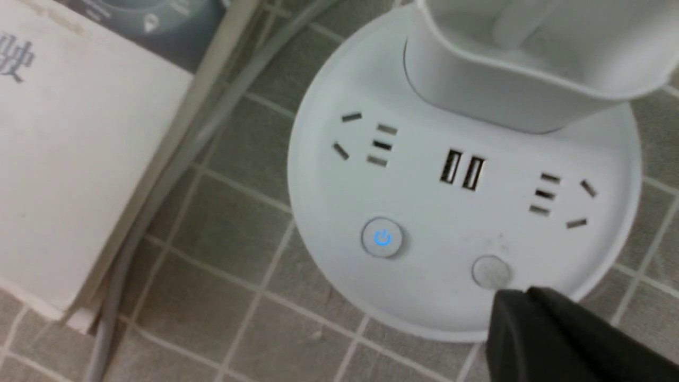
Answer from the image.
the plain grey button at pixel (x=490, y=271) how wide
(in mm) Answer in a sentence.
The width of the plain grey button at pixel (x=490, y=271) is 15 millimeters.
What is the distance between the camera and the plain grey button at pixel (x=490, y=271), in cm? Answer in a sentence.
The z-distance from the camera to the plain grey button at pixel (x=490, y=271) is 17.8 centimeters.
